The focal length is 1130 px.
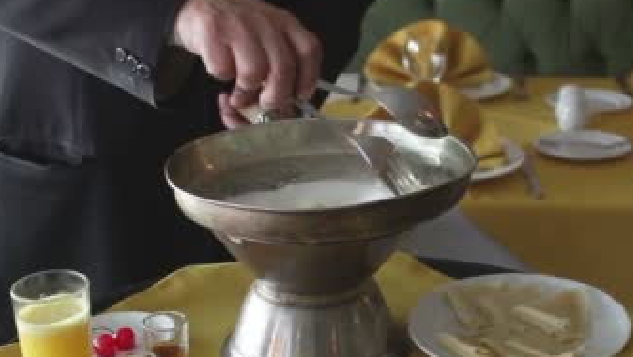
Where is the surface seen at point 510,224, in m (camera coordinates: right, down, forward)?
(0.27, 0.06, 1.56)

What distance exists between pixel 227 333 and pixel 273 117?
21 cm

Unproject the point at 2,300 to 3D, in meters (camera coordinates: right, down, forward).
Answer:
(-0.37, 0.15, 1.36)

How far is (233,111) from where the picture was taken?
1123 mm

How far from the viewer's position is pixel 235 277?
1184 millimetres

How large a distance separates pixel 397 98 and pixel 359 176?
0.16m

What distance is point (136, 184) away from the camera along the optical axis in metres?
1.32

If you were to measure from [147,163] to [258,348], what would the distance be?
42 cm

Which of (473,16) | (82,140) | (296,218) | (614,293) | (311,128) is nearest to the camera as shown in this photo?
(296,218)

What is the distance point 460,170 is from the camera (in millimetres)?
952

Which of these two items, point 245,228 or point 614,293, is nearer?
point 245,228

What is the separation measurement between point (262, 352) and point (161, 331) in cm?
9

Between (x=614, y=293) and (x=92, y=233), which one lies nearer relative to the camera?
(x=92, y=233)

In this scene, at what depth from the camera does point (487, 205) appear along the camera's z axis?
1571 millimetres

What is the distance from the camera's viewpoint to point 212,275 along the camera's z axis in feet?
3.89

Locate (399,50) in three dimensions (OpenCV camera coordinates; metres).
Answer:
(0.16, -0.25, 2.21)

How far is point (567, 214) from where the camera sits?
1547 millimetres

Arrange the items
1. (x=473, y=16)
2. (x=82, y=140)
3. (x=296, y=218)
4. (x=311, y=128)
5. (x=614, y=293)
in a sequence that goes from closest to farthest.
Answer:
(x=296, y=218) < (x=311, y=128) < (x=82, y=140) < (x=614, y=293) < (x=473, y=16)

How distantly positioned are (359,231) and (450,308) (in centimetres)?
25

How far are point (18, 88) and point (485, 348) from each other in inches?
25.8

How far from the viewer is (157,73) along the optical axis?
41.3 inches

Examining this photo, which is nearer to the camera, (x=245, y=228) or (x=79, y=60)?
(x=245, y=228)

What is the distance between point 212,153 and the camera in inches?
40.1
